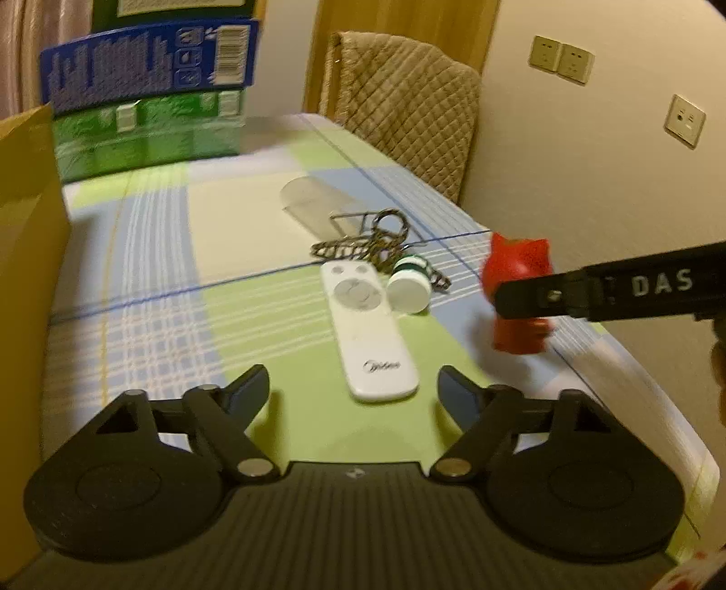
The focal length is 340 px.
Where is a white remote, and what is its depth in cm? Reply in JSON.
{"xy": [379, 367], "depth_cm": 18.3}
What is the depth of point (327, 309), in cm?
23.3
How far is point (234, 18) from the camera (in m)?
0.284
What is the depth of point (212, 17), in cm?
27.1
